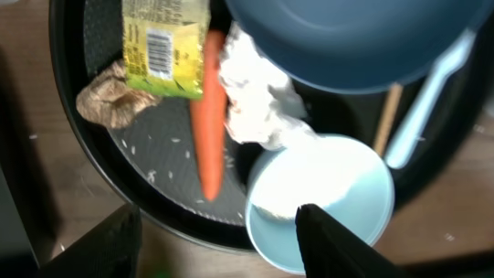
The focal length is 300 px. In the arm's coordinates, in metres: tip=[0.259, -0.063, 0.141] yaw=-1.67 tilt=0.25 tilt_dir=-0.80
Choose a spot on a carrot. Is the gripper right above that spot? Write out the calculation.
Carrot: at (207, 108)
Spot straight below the gripper: (191, 113)
Gap right in the image ≈ 0.012 m
Gap up in the image ≈ 0.005 m
Image right, in the arm's axes = (cos(yaw), sin(yaw)) = (cos(-1.67), sin(-1.67)) = (-0.099, -0.995)
Image up, in the arm's axes = (-sin(yaw), cos(yaw)) = (0.995, -0.099)
Move = gap right × image right + gap up × image up = 0.012 × (-0.099, -0.995) + 0.005 × (0.995, -0.099) = (0.004, -0.012) m
Goal = tip + move = (0.259, -0.063) + (0.004, -0.012) = (0.263, -0.075) m
Distance to move = √(0.004² + (-0.012)²) = 0.013 m
Lined up (within 0.02 m)? 0.013 < 0.02, so yes
